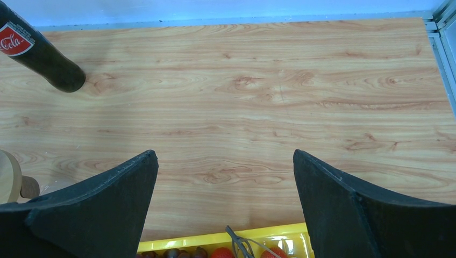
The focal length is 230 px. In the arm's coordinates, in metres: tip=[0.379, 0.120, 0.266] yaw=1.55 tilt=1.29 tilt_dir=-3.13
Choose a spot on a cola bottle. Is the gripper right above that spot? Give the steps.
Cola bottle: pixel (26, 45)
Spot straight below the gripper: (238, 198)
Error right in the picture ≈ -0.332 m
Error up in the picture ≈ 0.225 m
Picture right, in the arm's axes = (cos(yaw), sin(yaw)) = (cos(1.55), sin(1.55)) = (0.021, 1.000)
Picture up, in the arm's axes = (-sin(yaw), cos(yaw)) = (-1.000, 0.021)
Move = error right × picture right + error up × picture up = -0.332 × (0.021, 1.000) + 0.225 × (-1.000, 0.021) = (-0.232, -0.327) m
Target = tip + move = (0.379, 0.120) + (-0.232, -0.327) = (0.147, -0.207) m
Distance to move = √((-0.232)² + (-0.327)²) = 0.401 m
Lined up (within 0.02 m)? 0.401 ≥ 0.02, so no
